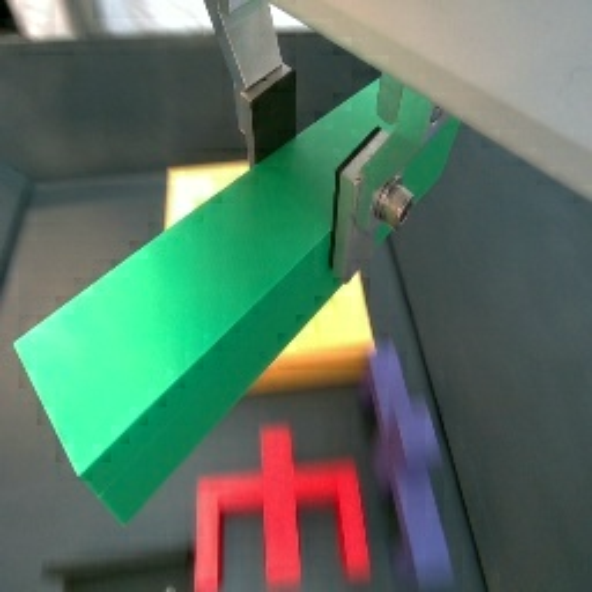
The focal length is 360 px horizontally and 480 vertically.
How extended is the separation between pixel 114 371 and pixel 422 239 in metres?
0.447

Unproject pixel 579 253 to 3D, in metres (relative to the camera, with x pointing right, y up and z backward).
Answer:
(0.279, 0.031, -0.343)

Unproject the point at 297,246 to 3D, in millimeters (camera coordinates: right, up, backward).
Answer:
(3, 13, -128)

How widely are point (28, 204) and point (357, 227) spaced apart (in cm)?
58.7

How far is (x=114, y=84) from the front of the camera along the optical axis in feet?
1.600

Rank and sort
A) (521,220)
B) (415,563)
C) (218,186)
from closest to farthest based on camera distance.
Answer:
(415,563) → (521,220) → (218,186)

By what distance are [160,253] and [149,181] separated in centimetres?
49.1

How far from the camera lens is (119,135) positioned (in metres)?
0.528

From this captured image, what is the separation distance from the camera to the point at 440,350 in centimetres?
42.7

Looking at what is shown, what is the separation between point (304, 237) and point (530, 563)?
340mm

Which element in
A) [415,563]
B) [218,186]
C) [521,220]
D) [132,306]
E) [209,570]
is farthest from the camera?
[218,186]

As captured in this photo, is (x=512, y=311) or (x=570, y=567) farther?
(x=512, y=311)

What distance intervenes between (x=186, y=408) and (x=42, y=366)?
4.0 cm

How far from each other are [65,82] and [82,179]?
11.4 cm

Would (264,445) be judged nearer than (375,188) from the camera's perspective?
No

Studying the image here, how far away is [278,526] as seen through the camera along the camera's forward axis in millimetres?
332

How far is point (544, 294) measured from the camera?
1.174 ft

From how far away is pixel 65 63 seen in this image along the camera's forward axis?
0.465 metres

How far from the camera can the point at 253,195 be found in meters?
0.142

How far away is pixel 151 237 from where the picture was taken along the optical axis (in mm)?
514

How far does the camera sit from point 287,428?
401mm

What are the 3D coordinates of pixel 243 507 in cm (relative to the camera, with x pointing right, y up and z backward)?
(-4.5, -15.8, -35.7)

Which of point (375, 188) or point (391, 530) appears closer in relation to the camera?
point (375, 188)
